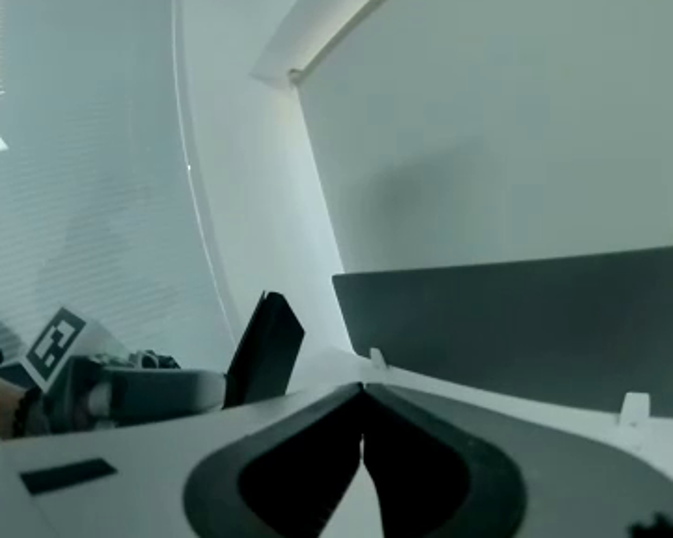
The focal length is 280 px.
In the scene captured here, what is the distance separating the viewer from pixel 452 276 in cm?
43.4

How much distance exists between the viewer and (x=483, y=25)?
1.301 feet

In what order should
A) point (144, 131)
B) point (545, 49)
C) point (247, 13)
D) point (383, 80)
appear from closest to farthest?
point (545, 49), point (383, 80), point (144, 131), point (247, 13)

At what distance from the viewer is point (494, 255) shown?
1.764 ft

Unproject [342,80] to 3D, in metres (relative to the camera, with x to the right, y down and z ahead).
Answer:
(0.007, -0.574, 0.750)

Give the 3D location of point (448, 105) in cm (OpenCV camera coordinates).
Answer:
(24.0, -35.6, 52.0)

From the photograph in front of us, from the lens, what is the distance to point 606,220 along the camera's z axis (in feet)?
1.145

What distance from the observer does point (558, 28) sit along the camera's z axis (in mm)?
298

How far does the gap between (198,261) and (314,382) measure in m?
0.494

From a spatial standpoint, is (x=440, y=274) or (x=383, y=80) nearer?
(x=440, y=274)

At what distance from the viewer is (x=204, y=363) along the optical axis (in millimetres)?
823

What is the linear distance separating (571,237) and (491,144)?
0.784 ft

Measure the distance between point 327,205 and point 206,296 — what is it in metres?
0.499

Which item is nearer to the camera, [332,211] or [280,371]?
[280,371]

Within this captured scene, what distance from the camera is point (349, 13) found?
2.148 ft

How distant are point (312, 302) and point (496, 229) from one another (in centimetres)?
65.7

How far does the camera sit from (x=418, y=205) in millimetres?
663
